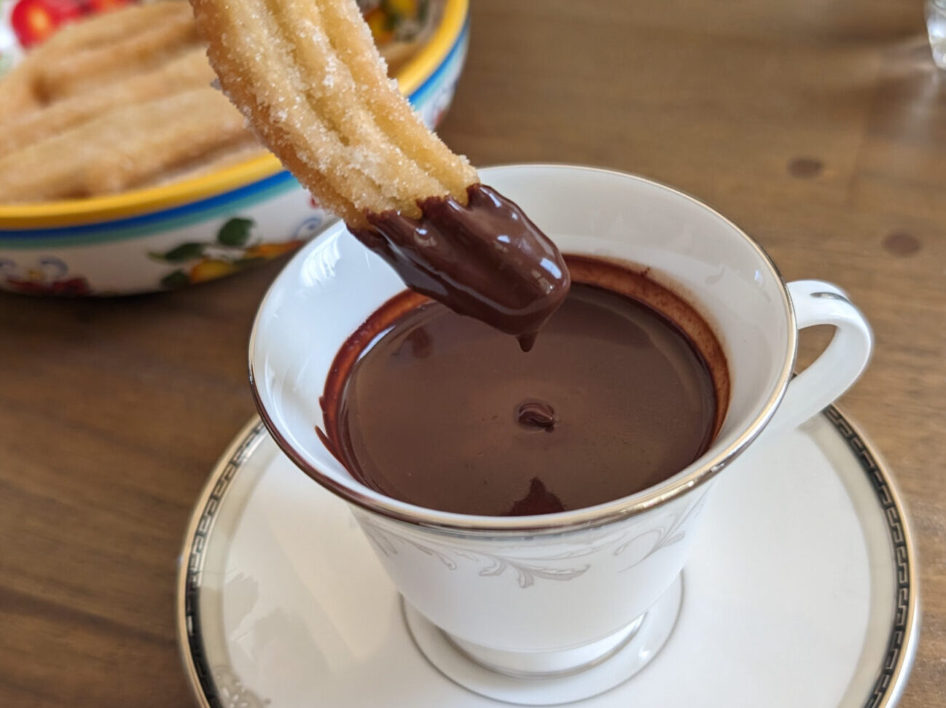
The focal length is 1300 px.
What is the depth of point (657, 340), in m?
0.226
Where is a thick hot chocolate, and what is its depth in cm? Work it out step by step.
Position in the image: (524, 403)
Endpoints: (326, 418), (726, 383)
Span in pixels = √((726 − 326)² + (418 − 383)²) = 402 px
Physical span ≈ 6.6 cm
Depth = focal length × physical span ÷ span in pixels = 1300 × 6.6 ÷ 402 = 21.3 cm
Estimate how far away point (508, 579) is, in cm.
18.8
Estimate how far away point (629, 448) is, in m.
0.205
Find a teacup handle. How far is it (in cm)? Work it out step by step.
Position in the image: (831, 359)
Endpoints: (800, 424), (838, 288)
Span in pixels = √((838 − 800)² + (424 − 288)²) = 141 px
Physical span ≈ 2.2 cm
Depth = focal length × physical span ÷ span in pixels = 1300 × 2.2 ÷ 141 = 20.3 cm
